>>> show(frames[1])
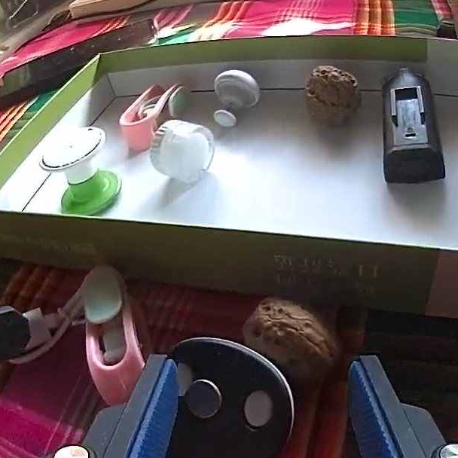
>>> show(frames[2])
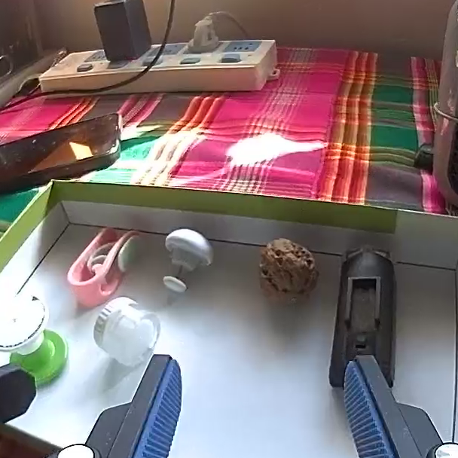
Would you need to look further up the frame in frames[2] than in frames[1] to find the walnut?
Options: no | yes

no

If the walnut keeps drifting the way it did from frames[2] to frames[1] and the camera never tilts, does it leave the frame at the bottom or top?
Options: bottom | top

top

